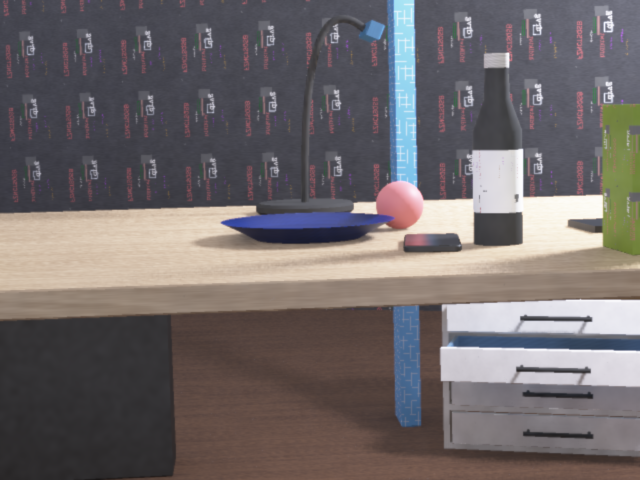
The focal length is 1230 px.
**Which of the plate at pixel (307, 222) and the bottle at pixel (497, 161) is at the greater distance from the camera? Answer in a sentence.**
That would be the plate.

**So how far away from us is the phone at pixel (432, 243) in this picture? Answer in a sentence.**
It's 1.45 metres away.

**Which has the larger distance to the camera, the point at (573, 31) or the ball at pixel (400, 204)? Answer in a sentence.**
That would be the point at (573, 31).

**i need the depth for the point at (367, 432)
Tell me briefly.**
Roughly 3.10 metres from the viewpoint.

